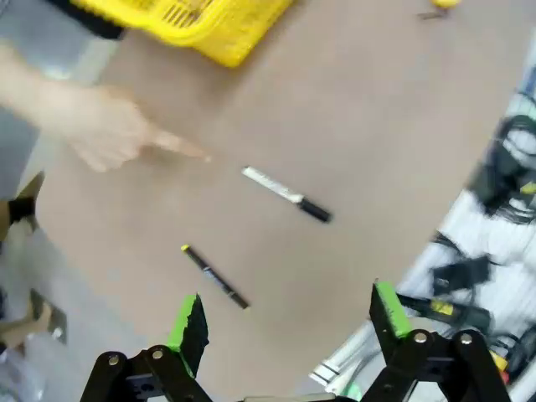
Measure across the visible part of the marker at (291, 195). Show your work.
Real span ≈ 13.9 cm
Edges: (244, 167), (330, 219)
Span in pixels = √((330 - 244)² + (219 - 167)²) = 100 px
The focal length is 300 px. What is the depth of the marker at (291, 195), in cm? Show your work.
Distance from the camera = focal length · real span / span in pixels = 300 · 13.9 / 100 = 41.7 cm
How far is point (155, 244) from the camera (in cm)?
45.2
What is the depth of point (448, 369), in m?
0.083
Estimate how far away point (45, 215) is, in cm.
48.8
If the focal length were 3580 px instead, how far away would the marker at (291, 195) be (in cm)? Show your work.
Distance from the camera = focal length · real span / span in pixels = 3580 · 13.9 / 100 = 497.6 cm
